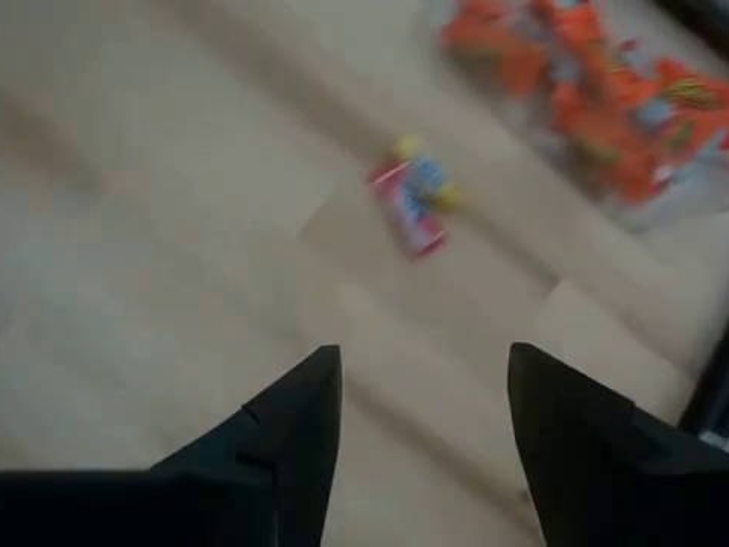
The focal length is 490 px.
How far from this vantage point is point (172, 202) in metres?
0.297

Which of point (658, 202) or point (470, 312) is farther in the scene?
point (658, 202)

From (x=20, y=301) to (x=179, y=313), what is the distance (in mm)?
85

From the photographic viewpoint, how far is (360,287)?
30.3cm

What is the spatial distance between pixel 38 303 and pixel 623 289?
0.360m

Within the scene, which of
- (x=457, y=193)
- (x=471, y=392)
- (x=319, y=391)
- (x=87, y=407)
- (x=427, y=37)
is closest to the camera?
(x=319, y=391)

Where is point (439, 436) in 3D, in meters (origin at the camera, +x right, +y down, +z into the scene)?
(0.044, 0.096, 0.290)

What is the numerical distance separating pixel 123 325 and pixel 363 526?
0.572 feet

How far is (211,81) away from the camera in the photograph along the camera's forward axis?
31.9cm

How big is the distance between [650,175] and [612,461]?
292 millimetres

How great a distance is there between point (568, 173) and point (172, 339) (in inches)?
10.95

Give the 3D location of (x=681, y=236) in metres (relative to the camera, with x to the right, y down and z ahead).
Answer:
(0.226, -0.027, 0.348)

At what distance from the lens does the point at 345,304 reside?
30.0 centimetres

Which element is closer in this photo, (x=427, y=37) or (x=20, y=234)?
(x=20, y=234)

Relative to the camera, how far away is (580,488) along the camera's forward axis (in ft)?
0.247

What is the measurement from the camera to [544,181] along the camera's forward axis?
1.117 feet

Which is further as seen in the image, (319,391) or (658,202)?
(658,202)

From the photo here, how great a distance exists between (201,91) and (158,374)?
177mm

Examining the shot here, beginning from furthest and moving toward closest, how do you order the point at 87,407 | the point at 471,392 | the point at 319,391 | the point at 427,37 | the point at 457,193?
1. the point at 427,37
2. the point at 457,193
3. the point at 471,392
4. the point at 87,407
5. the point at 319,391

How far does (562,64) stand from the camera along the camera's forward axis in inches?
12.85

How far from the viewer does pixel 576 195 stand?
1.124ft

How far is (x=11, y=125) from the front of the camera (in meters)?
0.293

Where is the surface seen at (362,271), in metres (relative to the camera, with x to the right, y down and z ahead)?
(-0.001, -0.001, 0.306)
